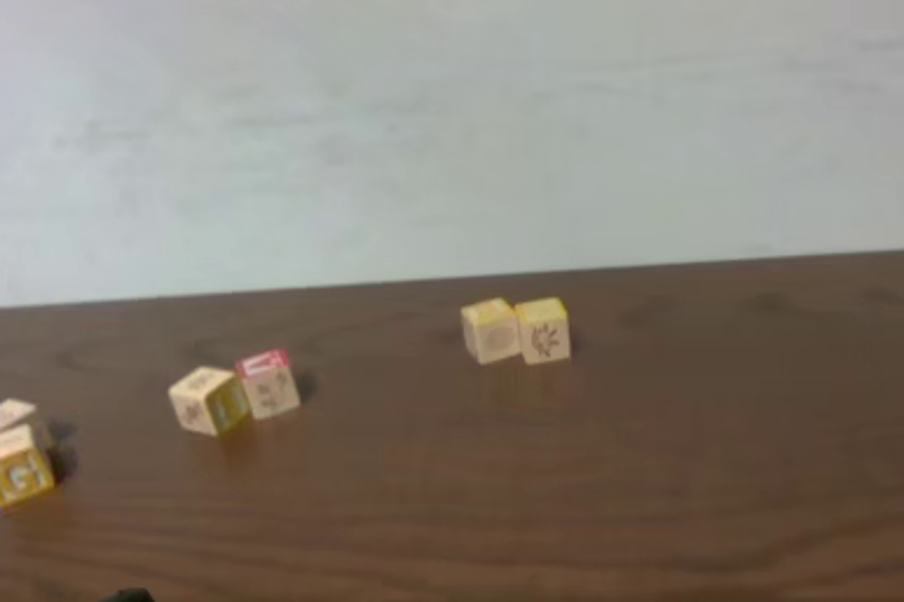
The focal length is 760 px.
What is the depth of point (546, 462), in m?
0.399
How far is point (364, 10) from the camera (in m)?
0.527
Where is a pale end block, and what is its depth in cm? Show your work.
Position in the image: (539, 315)
Endpoints: (540, 301), (548, 362)
Size in the image = sqrt((548 - 540)^2 + (362 - 301)^2) = 62 px
Real size ≈ 3.9 cm
Depth = focal length * real size / size in the image = 760 * 3.9 / 62 = 47.8 cm
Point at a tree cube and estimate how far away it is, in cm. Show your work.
Position in the image: (207, 397)
Endpoints: (190, 373), (228, 430)
Size in the image = sqrt((228 - 190)^2 + (430 - 373)^2) = 69 px
Real size ≈ 4.1 cm
Depth = focal length * real size / size in the image = 760 * 4.1 / 69 = 45.2 cm
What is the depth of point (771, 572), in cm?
31.6
